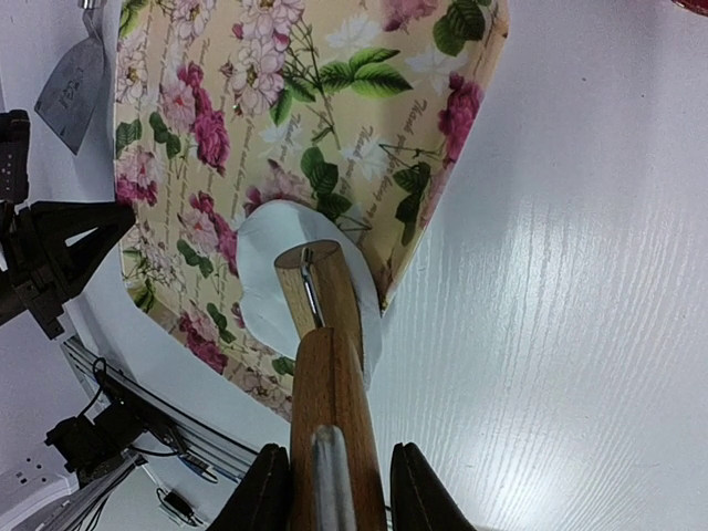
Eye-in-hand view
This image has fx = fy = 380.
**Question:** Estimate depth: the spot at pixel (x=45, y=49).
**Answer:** About 24.4 centimeters from the camera.

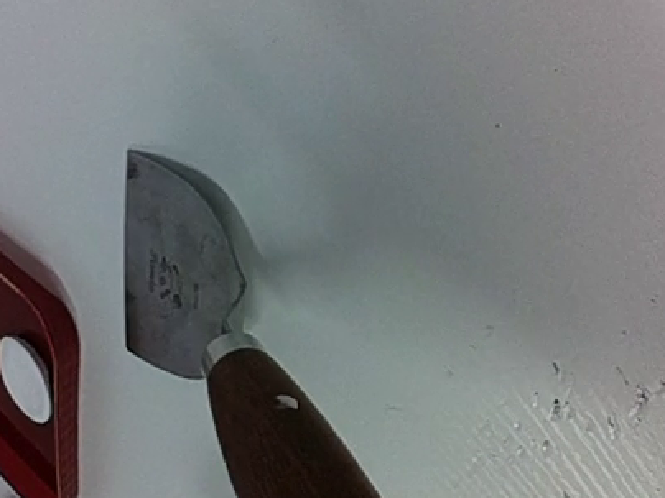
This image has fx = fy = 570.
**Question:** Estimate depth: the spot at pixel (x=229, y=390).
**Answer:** About 11.8 centimeters from the camera.

